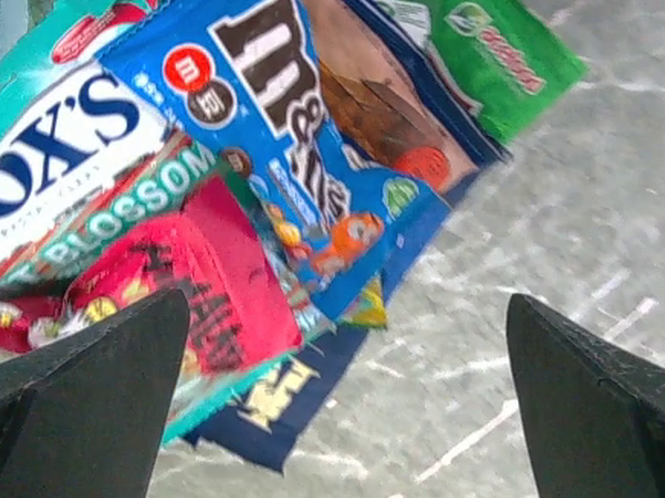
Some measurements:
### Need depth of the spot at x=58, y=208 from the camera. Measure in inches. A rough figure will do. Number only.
7

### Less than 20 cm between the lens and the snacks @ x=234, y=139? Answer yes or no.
yes

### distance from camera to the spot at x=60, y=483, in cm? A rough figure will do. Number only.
9

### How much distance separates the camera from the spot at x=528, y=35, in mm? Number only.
287

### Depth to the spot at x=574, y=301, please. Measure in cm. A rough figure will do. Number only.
39

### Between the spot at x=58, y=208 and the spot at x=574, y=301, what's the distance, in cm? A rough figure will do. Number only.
33

